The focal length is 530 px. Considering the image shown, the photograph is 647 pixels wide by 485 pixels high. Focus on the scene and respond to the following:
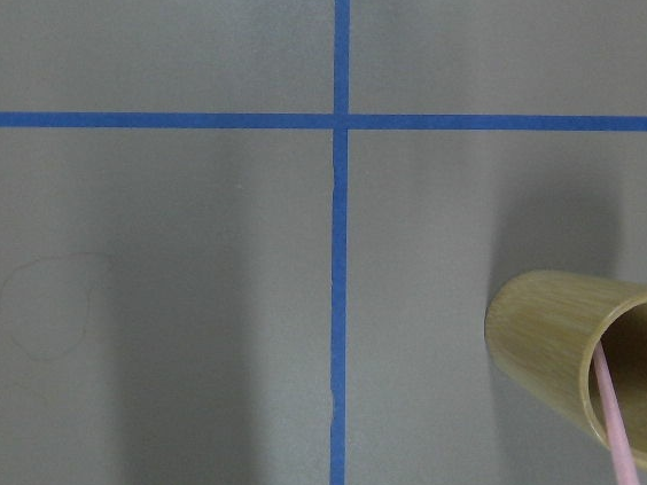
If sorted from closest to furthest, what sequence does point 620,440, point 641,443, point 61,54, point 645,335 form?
point 620,440 < point 641,443 < point 645,335 < point 61,54

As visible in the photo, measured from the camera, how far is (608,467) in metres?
0.359

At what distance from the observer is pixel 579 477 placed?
1.178ft

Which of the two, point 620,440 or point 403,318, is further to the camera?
point 403,318

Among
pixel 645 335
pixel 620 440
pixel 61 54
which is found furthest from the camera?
pixel 61 54

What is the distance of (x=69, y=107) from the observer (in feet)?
1.155

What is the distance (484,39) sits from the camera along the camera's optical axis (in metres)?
0.352

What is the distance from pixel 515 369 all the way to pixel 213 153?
0.233m

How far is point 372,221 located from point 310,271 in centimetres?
5.3

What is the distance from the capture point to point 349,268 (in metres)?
0.355

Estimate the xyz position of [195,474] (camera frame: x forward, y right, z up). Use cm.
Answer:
(35.8, -8.6, -15.6)

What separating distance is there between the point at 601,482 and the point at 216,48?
1.283 ft

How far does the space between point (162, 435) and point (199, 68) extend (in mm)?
247

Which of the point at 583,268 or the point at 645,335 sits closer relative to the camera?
the point at 645,335

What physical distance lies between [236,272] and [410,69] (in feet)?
0.583

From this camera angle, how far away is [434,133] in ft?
1.159

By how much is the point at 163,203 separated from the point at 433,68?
201 mm

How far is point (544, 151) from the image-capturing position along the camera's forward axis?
0.354 meters

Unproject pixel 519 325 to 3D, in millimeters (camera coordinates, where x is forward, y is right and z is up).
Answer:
(302, 112, -47)

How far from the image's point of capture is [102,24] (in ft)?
1.150

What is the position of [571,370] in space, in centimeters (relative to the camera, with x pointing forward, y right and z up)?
(23.8, 11.2, -5.8)

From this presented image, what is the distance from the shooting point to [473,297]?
35.6cm

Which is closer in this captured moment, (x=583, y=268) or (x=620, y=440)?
(x=620, y=440)
